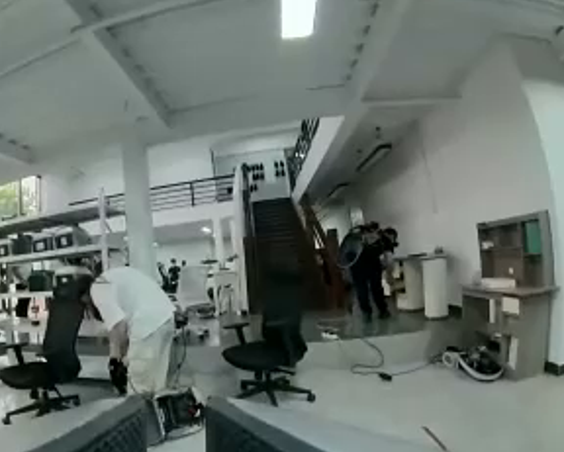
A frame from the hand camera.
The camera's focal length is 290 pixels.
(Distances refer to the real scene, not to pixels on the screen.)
How far does the spot at <363, 55> sit from the spot at <335, 94>? Round it. Tell me briefly.
Straight line: 2 feet.
For the spot at <414, 435> and the spot at <188, 274>, whose distance to the camera is larger? Answer in a sentence.
That would be the spot at <188, 274>.
Estimate depth: the spot at <237, 44>. Round it. Tell me briefly.
Roughly 7 feet.
quick q: the spot at <335, 94> farther from cam than the spot at <273, 398>? Reply YES or NO.
YES
How far is the spot at <40, 325> from where the picture was taken? Round it. Answer in a sentence.
Its depth is about 7 feet.
What's the range from the camera to the spot at <363, 55>? Round it. Answer in a sentence.
The spot at <363, 55> sits about 9 feet away.
Now find how far the spot at <237, 44> is from the spot at <414, 435>. Round it. Tell me briefly.
10 feet
What is the direct line distance between the spot at <188, 274> and the spot at <40, 325>? Round it. Tell me briefly.
6 feet
